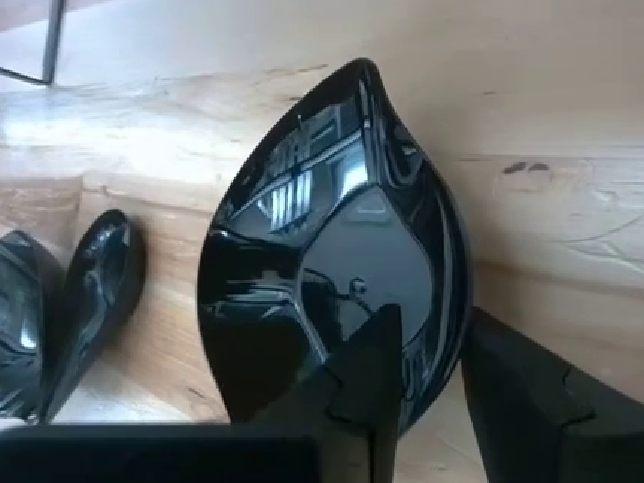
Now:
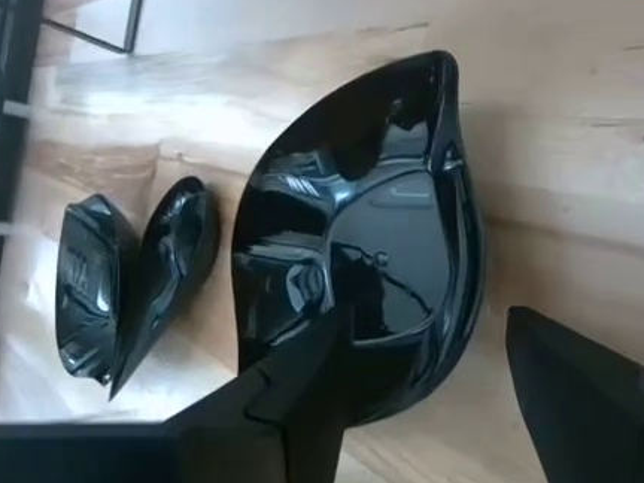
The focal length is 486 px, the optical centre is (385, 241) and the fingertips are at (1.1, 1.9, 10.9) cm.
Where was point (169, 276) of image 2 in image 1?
[95, 309]
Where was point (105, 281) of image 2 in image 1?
[28, 317]
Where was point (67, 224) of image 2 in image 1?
out of view
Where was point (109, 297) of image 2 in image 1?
[34, 333]
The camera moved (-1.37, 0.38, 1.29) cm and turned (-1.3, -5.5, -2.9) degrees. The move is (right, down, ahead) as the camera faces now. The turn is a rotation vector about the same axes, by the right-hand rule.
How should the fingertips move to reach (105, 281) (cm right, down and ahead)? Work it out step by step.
In image 1: (28, 317)
Lens distortion: small, but there's too little parallax to triangulate reliably
Depth ≈ 22.0 cm
Right of the camera = (x - centre x) · depth / focal length = (105 - 385) · 22.0 / 486 = -12.7 cm
Down from the camera = (y - centre y) · depth / focal length = (281 - 241) · 22.0 / 486 = 1.8 cm
Offset = (right, down, depth) - fingertips = (-12.7, 1.8, 22.0) - (1.1, 1.9, 10.9) = (-13.8, -0.1, 11.1) cm
Between the fingers? no
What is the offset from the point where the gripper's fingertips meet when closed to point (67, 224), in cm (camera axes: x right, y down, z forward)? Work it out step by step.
In image 1: out of view, so can't triangulate
Depth ≈ 25.2 cm
Right of the camera ≈ -16.7 cm
Down from the camera ≈ -0.9 cm
Offset = (right, down, depth) - fingertips = (-16.7, -0.9, 25.2) - (1.1, 1.9, 10.9) = (-17.8, -2.8, 14.3) cm
Between the fingers? no
